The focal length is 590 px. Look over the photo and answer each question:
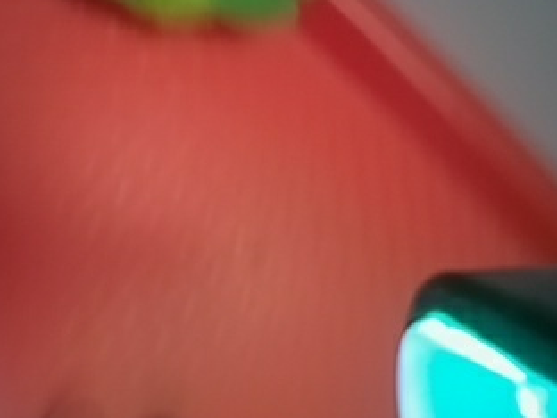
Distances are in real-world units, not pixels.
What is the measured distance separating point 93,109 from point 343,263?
8.5cm

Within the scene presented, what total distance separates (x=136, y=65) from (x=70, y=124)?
2.5 cm

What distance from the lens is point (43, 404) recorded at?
15.2cm

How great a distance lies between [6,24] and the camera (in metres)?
0.15

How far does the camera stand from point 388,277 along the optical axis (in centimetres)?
18.5

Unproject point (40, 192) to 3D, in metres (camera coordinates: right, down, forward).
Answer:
(-0.063, -0.004, 0.152)

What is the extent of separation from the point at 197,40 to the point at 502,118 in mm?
94

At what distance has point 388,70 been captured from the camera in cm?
17.4

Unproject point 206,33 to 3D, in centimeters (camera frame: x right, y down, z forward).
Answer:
(-2.0, -5.1, 16.6)

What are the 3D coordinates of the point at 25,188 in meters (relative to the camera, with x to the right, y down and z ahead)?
(-0.067, -0.005, 0.150)

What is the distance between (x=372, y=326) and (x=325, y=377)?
0.068 ft

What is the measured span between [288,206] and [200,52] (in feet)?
0.17

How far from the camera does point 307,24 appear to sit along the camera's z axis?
17.1 cm

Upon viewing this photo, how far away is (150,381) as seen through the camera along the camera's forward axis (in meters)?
0.16

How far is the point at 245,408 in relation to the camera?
17.1cm

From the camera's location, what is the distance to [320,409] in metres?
0.18

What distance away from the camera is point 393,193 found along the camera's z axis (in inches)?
7.32
